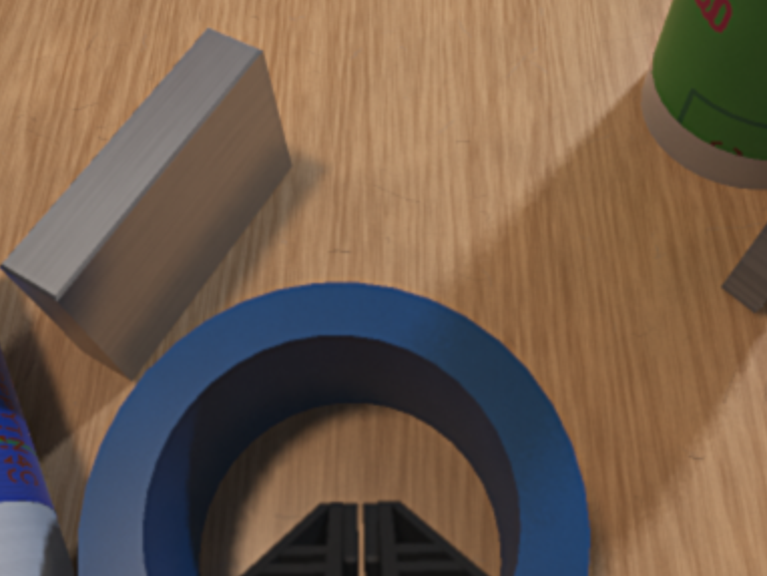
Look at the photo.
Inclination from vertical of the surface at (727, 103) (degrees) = 0
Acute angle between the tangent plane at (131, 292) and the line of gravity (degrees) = 0
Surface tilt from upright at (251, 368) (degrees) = 1
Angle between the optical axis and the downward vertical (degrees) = 26
